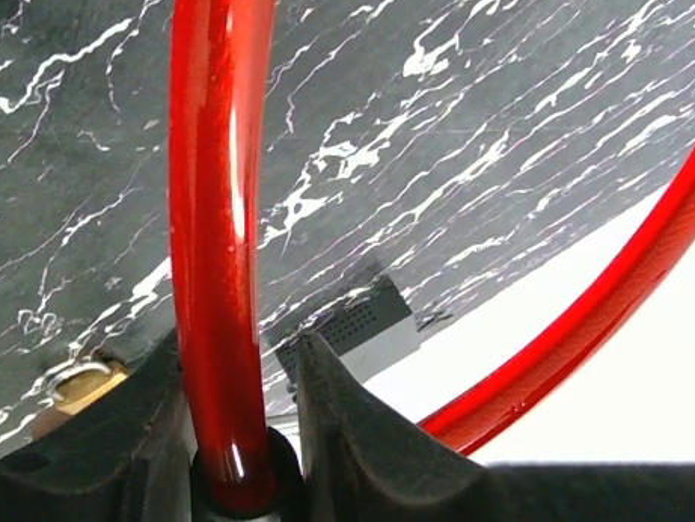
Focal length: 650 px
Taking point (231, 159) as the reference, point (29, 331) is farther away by 6 inches.
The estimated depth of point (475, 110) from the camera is 12 inches.
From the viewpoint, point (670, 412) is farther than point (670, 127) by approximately 8 inches.
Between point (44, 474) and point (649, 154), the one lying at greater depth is point (649, 154).
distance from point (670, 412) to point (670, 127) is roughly 13 inches
